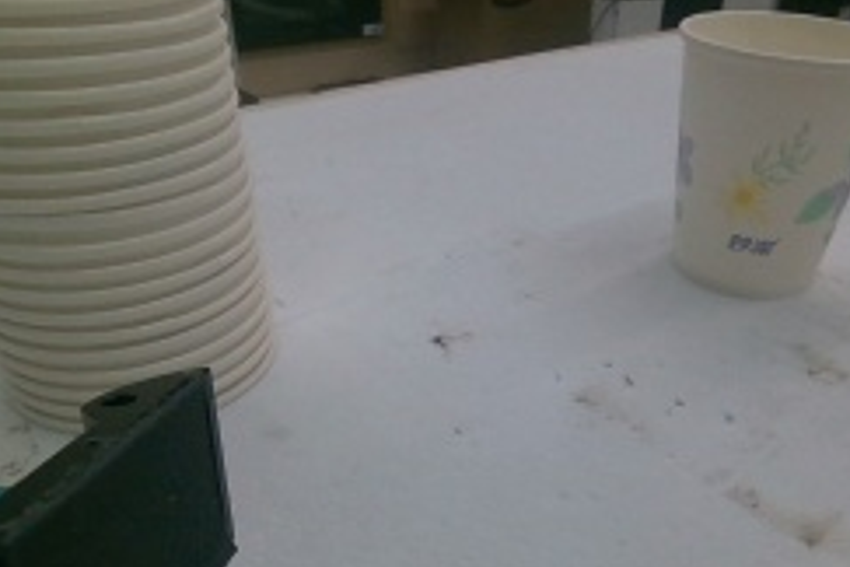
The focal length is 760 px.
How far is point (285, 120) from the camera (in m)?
0.408
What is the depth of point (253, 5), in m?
2.206
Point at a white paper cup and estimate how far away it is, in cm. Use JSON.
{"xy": [792, 75], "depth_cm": 21.5}
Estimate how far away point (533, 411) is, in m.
0.205
